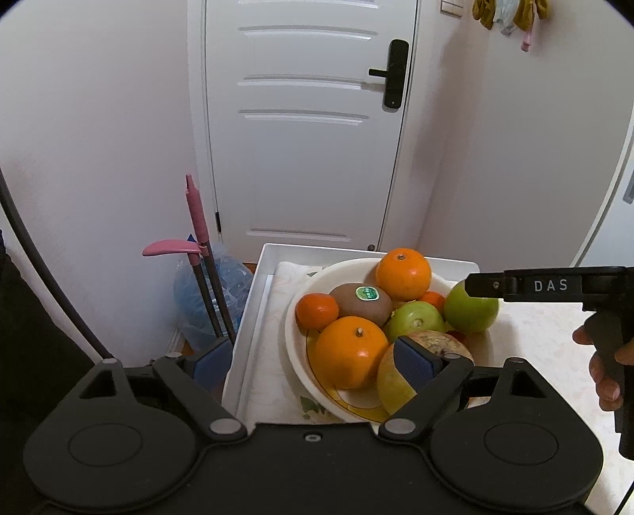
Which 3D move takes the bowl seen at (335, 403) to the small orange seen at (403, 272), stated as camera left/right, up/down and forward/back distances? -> right: 6.8 centimeters, then up: 10.1 centimeters, then forward: 5.6 centimeters
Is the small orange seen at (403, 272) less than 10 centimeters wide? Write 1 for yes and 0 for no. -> 1
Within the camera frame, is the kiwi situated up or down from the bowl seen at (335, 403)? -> up
